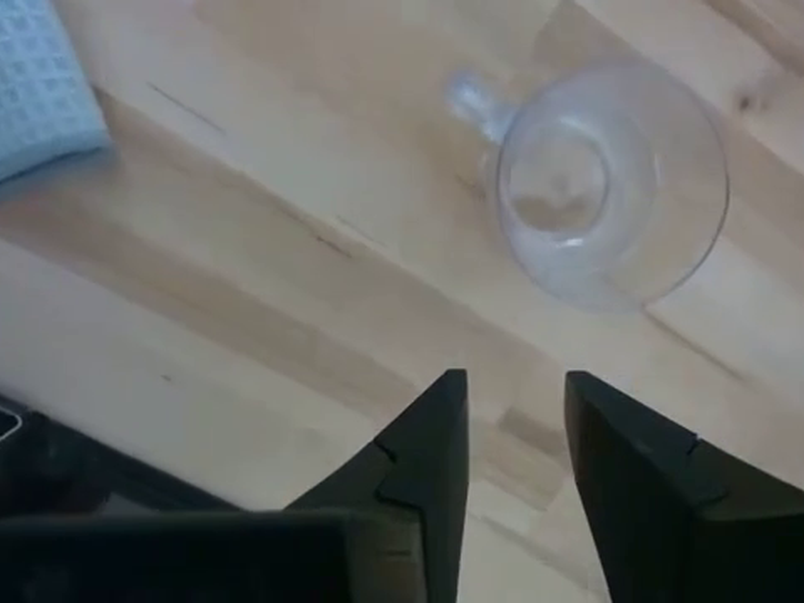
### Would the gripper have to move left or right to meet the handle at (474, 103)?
Left

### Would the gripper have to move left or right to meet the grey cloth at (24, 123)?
Left

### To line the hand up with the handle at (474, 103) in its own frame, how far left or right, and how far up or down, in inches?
0.5 in left, then 2.1 in up

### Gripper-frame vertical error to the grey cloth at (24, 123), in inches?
1.8 in up

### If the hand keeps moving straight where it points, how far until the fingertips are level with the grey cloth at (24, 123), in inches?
4.2 in

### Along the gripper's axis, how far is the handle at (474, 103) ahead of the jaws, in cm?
14.9 cm

